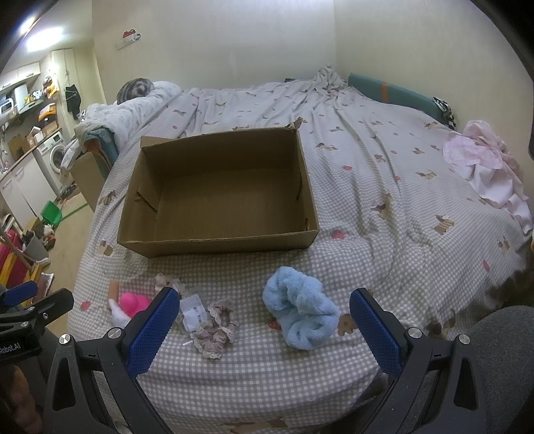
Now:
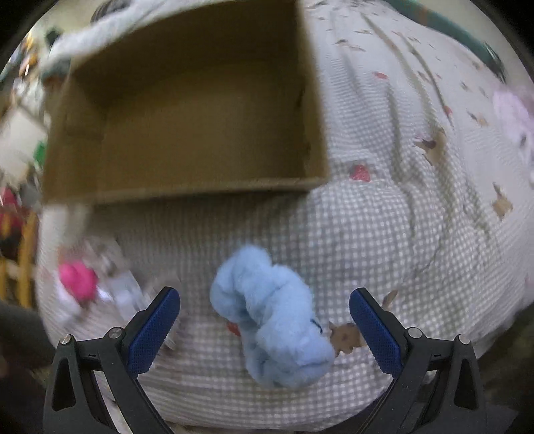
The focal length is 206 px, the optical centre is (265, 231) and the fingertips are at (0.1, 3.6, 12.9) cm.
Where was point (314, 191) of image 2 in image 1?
[312, 246]
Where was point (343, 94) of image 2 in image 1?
[324, 187]
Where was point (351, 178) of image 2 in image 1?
[333, 238]
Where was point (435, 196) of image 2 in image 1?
[386, 235]
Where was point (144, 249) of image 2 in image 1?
[203, 284]
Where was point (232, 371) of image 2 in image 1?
[274, 355]
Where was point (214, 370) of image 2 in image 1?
[261, 356]
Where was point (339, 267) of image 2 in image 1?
[332, 281]
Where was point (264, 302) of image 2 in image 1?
[299, 289]
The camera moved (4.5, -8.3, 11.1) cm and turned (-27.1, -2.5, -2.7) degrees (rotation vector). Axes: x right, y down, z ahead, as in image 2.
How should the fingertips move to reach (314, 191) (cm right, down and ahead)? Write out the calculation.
Match in image 1: (312, 246)
Lens distortion: small
Without the rotation = (312, 246) rotated by (27.1, 2.5, 2.7) degrees = (328, 146)
Shift in y = 146 − 191 = -45 px
Pixels from centre = 146 − 231 = -85 px
Depth = (focal length × move down − pixels from centre × move ahead) / shift = (206 × (-8.3) − (-85) × 11.1) / (-45) = (-1709.8 − (-943.5)) / (-45) = -766.3 / (-45) = 17.0 cm
Right of the camera ≈ 4.2 cm
Down from the camera ≈ -3.4 cm
Offset = (right, down, depth) − fingertips = (4.2, -3.4, 17.0) − (0.1, 3.6, 12.9) = (4.1, -7.0, 4.1) cm
Would closing now pinch that exact spot? no
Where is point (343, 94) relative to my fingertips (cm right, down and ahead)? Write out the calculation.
Match in image 1: (324, 187)
Lens distortion: too large to triangulate
Estimated depth ≈ 22.0 cm
Right of the camera ≈ 10.7 cm
Down from the camera ≈ -18.7 cm
Offset = (right, down, depth) − fingertips = (10.7, -18.7, 22.0) − (0.1, 3.6, 12.9) = (10.6, -22.3, 9.1) cm
Would closing now pinch that exact spot? no
